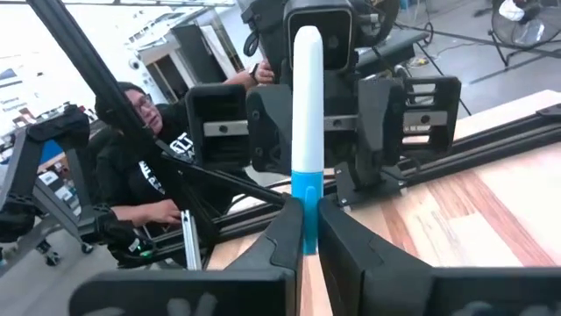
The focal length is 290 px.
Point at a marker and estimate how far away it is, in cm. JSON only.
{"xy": [306, 114], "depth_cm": 10.1}
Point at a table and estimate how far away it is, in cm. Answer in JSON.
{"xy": [456, 211], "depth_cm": 43.3}
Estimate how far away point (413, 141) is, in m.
0.218
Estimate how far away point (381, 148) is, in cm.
12.7
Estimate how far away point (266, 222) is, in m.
0.596
